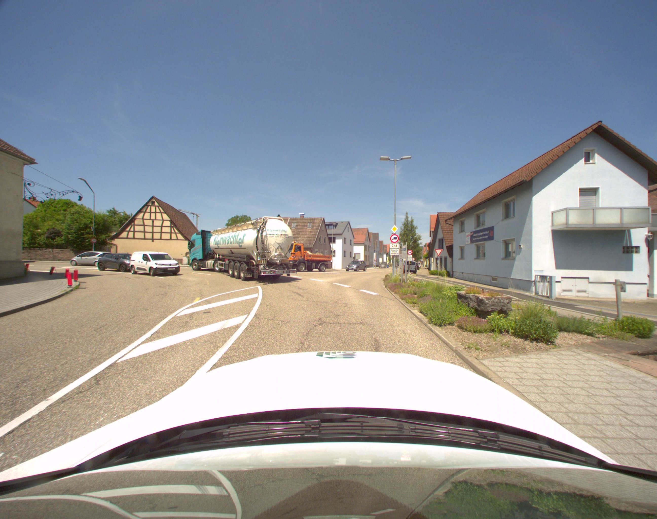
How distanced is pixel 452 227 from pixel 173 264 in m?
28.4

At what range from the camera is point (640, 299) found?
12.9 metres

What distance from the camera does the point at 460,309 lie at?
234 inches

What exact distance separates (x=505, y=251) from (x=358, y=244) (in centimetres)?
5106

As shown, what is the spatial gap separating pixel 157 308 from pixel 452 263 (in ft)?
87.8

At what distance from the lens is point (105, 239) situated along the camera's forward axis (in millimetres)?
31198

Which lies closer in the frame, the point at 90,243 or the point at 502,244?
the point at 502,244

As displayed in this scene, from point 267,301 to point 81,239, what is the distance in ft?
115

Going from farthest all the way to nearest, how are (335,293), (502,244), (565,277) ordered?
(502,244) > (565,277) > (335,293)

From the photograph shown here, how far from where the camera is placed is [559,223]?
43.0 ft

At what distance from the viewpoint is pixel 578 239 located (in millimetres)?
13411

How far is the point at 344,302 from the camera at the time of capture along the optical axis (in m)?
8.40

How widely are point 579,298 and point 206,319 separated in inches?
676

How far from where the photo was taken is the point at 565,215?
42.0 feet

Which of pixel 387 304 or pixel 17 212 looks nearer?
pixel 387 304

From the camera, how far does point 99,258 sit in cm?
2557

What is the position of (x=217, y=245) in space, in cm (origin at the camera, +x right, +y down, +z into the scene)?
(-978, -107, 2084)

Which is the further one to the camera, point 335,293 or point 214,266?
point 214,266

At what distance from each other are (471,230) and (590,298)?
10.0 meters

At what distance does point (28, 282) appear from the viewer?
13.0m

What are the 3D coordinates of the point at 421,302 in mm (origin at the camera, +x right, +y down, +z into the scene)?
(2374, 1166, 6574)

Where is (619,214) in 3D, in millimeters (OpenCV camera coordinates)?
(14254, -2125, 12252)

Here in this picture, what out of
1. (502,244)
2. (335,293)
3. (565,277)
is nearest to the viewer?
(335,293)
